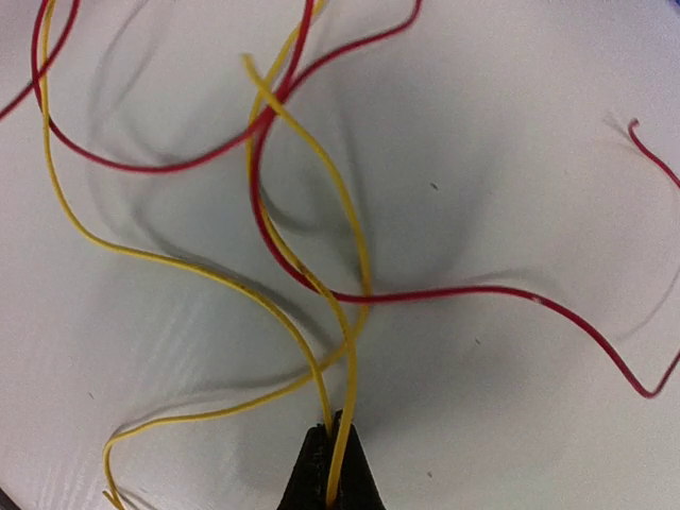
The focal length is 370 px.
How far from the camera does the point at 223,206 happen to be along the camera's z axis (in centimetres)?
9.8

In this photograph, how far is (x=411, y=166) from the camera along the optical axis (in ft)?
0.313

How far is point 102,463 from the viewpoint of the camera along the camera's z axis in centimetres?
9.9

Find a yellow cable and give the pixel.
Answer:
[354,361]

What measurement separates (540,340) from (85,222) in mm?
146

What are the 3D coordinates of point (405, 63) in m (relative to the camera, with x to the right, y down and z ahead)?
(0.021, -0.056, 0.096)

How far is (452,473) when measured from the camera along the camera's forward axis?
0.095 metres

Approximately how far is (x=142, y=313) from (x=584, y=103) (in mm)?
155

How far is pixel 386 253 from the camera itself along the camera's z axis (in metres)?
0.096

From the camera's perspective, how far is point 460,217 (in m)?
0.095

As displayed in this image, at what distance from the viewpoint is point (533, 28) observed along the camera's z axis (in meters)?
0.093

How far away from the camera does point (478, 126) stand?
9.5cm

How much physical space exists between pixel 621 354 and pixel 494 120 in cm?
8.7

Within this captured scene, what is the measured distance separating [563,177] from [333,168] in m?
0.070

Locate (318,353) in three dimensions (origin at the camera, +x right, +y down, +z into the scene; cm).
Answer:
(-0.4, 2.6, 9.7)
